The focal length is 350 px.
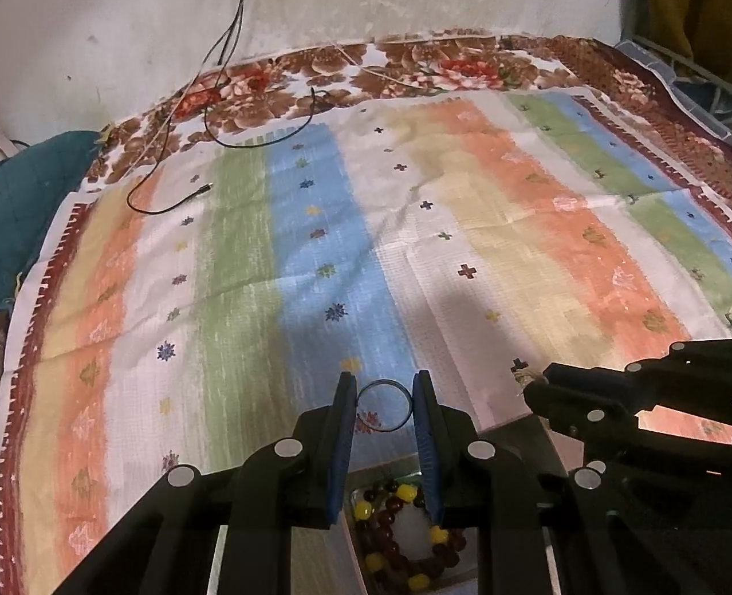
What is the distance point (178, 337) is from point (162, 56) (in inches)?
31.66

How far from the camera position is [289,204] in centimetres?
45.7

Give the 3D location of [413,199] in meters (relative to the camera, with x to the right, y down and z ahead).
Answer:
(0.060, -0.125, 0.436)

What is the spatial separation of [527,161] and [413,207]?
0.744 ft

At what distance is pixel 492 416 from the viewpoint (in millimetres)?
265

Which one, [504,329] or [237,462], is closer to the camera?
[237,462]

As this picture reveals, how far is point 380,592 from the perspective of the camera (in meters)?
0.176

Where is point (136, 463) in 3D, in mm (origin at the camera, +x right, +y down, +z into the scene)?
(-220, 155, 254)

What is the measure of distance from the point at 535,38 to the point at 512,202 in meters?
0.812

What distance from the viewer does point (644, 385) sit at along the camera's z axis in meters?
0.108

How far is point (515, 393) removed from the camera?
0.272 metres

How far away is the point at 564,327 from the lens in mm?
303

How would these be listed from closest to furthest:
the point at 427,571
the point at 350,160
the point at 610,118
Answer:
the point at 427,571 → the point at 350,160 → the point at 610,118

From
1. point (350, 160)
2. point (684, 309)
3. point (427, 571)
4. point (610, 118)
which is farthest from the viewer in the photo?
point (610, 118)

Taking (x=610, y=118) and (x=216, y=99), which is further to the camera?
(x=216, y=99)

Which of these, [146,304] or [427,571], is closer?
[427,571]

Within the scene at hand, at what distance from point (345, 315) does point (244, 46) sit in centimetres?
80.7

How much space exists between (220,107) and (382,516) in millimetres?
839

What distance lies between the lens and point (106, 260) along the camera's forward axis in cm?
43.9

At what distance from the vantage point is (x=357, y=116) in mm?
606

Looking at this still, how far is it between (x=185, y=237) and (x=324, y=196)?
0.672ft

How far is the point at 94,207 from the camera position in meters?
0.550

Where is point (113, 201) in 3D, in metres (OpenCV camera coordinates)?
(-0.502, -0.189, 0.547)
